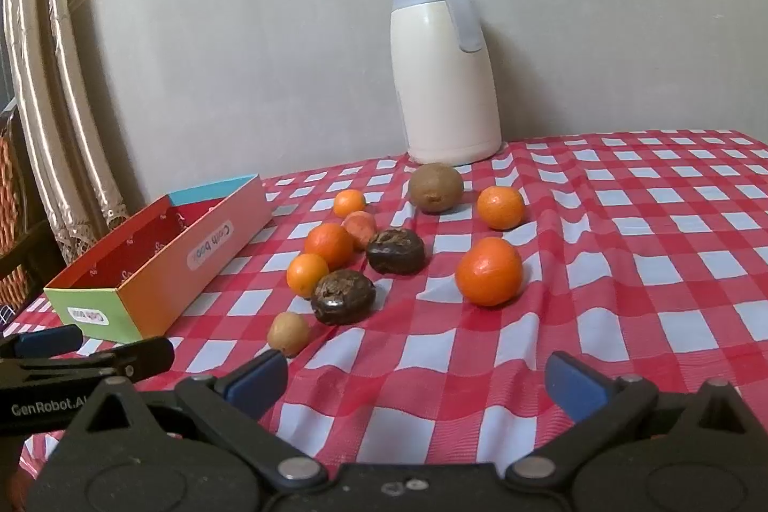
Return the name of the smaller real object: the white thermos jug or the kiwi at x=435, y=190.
kiwi
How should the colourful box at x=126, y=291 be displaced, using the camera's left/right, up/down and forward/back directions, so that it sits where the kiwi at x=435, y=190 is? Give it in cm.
22.7 to the right, 8.4 up and 11.3 forward
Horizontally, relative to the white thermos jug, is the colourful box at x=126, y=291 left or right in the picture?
left
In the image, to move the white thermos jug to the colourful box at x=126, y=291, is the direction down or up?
down
